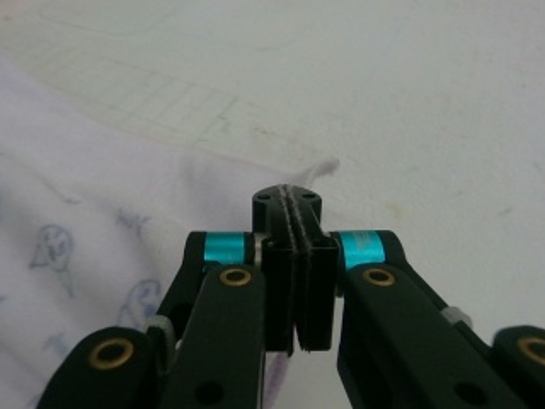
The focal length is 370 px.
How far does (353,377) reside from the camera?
75 mm

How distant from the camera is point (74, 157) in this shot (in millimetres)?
209

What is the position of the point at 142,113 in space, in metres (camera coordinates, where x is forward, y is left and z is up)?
(0.254, 0.092, 0.064)

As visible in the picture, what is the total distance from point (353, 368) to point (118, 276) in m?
0.120

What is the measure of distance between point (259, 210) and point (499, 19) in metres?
0.323

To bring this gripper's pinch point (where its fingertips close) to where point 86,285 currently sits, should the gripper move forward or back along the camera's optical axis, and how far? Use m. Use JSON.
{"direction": "forward", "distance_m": 0.047}

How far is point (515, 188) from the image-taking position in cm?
20.6

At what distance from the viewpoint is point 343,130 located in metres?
0.236

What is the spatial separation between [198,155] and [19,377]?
138 millimetres

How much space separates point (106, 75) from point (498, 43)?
305 millimetres

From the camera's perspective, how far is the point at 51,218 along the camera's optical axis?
0.169m

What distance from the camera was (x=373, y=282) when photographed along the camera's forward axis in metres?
0.071

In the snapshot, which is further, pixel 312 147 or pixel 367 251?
pixel 312 147

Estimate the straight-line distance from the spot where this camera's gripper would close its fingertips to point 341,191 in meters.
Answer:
0.101

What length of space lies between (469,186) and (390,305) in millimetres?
167

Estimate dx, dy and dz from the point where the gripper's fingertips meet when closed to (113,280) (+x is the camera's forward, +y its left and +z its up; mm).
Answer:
(46, 71, -27)

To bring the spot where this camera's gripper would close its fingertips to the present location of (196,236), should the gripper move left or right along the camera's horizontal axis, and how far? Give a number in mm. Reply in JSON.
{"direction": "left", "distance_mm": 19}

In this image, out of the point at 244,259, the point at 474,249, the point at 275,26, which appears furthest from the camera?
the point at 275,26

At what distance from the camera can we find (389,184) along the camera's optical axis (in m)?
0.208

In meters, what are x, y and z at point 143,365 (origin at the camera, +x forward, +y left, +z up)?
(0.052, 0.019, -0.023)

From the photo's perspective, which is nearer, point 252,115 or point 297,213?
point 297,213

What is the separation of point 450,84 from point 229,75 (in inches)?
6.16

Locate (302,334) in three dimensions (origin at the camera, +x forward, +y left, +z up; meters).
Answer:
(0.084, -0.007, -0.029)

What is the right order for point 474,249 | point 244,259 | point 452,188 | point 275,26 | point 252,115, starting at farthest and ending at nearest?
1. point 275,26
2. point 252,115
3. point 452,188
4. point 474,249
5. point 244,259

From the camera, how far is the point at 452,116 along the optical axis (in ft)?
0.794

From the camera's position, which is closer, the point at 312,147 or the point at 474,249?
the point at 474,249

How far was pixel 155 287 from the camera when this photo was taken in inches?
6.14
